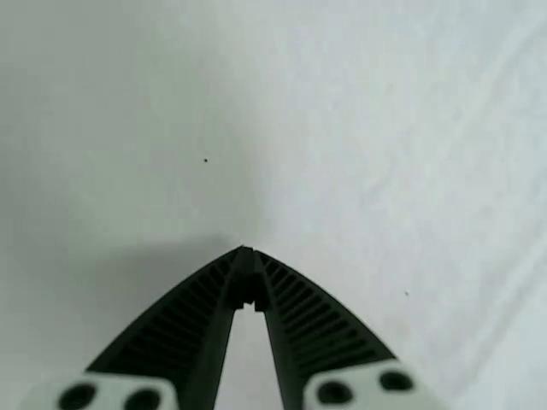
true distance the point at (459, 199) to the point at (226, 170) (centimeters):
7.4
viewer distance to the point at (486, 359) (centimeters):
13.3
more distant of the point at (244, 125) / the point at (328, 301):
point at (244, 125)
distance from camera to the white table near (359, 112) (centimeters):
11.6
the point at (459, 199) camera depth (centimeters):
12.0
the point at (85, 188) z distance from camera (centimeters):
13.4
